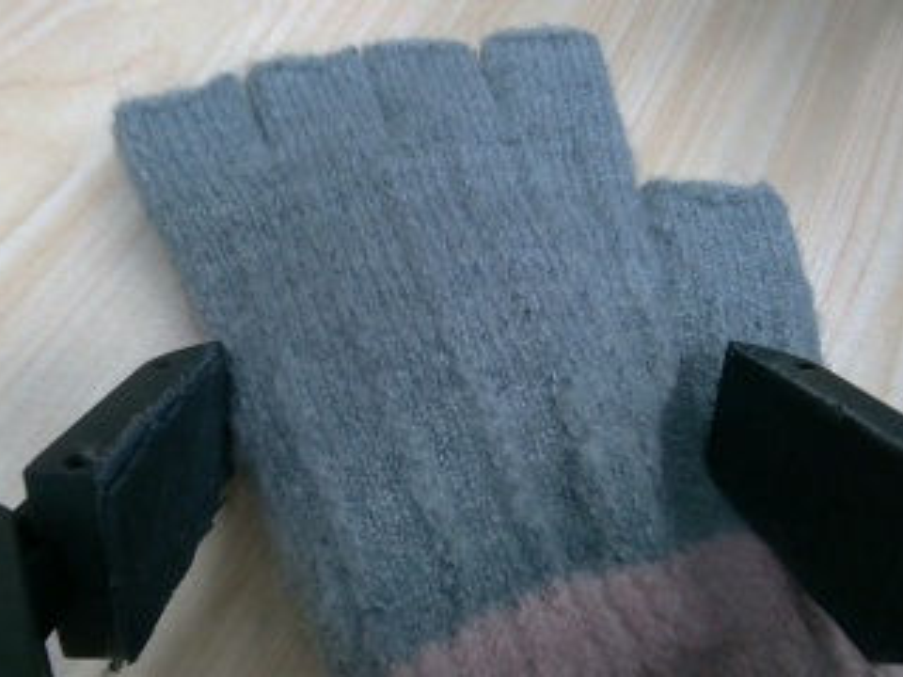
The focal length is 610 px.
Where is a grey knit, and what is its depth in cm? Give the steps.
Pixel: (472, 311)
Edges: (398, 42), (605, 564)
Size in the image = √((605 − 398)² + (564 − 42)²) = 562 px
Real size ≈ 8.8 cm
Depth = focal length × real size ÷ size in the image = 610 × 8.8 ÷ 562 = 9.6 cm
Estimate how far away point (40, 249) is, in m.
0.11
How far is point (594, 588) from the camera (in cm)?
7.8
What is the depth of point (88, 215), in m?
0.12
